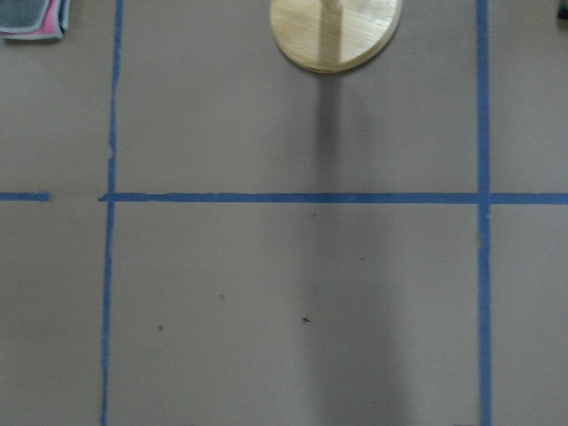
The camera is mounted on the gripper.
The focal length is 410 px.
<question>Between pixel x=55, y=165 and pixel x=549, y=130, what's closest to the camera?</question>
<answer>pixel x=549, y=130</answer>
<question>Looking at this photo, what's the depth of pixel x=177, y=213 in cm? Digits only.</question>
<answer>46.1</answer>
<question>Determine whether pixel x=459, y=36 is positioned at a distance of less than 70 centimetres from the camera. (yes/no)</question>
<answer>Yes.</answer>
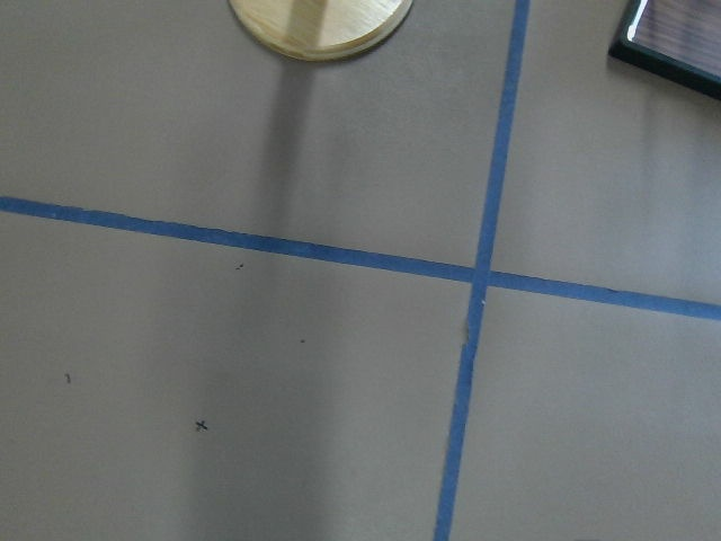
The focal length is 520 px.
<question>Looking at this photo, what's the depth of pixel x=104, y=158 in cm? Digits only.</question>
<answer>35.3</answer>
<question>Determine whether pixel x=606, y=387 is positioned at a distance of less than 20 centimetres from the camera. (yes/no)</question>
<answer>No.</answer>
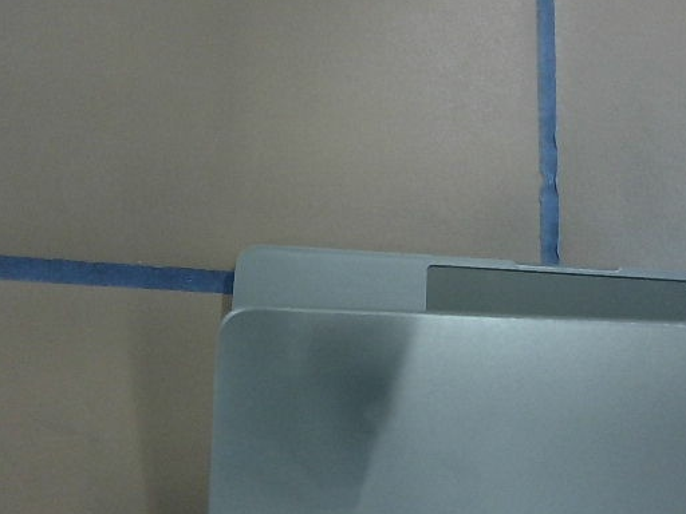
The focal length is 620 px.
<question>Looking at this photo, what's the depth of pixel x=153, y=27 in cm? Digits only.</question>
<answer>28.6</answer>
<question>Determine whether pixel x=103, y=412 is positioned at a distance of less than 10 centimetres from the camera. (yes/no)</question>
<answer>No.</answer>
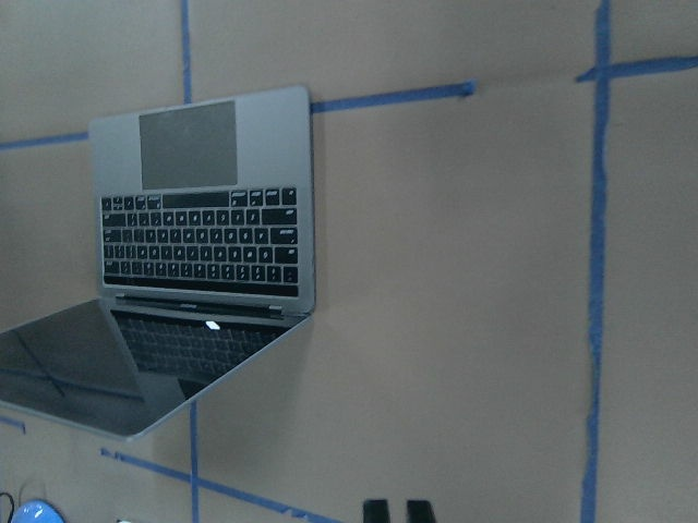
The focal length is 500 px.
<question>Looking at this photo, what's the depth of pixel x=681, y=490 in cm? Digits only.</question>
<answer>34.8</answer>
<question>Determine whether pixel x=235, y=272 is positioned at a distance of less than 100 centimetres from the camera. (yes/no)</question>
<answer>Yes.</answer>
